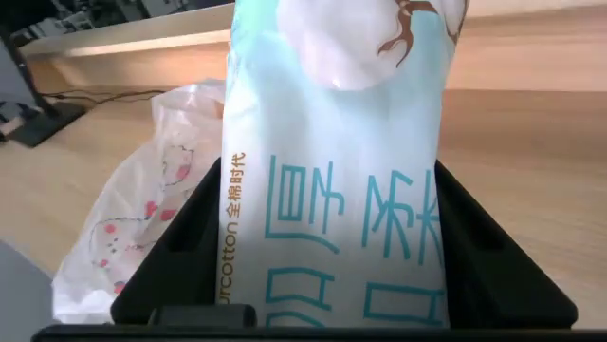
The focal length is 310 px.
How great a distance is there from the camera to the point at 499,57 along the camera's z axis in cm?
43.5

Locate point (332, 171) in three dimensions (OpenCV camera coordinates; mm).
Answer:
(8, 0, 86)

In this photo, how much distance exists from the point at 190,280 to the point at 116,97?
110.2 centimetres

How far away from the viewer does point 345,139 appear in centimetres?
8.7

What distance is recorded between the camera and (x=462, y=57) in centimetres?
45.6

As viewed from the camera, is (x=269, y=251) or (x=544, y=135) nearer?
(x=269, y=251)

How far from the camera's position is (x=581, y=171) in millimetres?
347

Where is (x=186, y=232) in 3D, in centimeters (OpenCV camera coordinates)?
(-3.2, 1.7, 8.6)

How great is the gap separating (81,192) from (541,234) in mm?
746

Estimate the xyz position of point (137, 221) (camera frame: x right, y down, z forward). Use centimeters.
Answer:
(-21.5, 6.6, 40.1)

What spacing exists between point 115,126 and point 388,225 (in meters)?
0.898

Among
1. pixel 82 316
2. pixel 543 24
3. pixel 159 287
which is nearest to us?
pixel 159 287

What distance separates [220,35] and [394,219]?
492 mm

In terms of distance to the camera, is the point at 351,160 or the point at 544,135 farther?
the point at 544,135

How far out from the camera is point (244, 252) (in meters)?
0.084

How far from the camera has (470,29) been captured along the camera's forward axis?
429mm

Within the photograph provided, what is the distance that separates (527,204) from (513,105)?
0.178 m

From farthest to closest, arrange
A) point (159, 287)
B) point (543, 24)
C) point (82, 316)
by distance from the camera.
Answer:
1. point (543, 24)
2. point (82, 316)
3. point (159, 287)

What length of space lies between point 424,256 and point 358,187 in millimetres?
26

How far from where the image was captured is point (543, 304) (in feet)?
0.216

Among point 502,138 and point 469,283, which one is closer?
point 469,283

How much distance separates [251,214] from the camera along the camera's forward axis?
0.277 ft

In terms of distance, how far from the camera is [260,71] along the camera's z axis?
0.295 ft
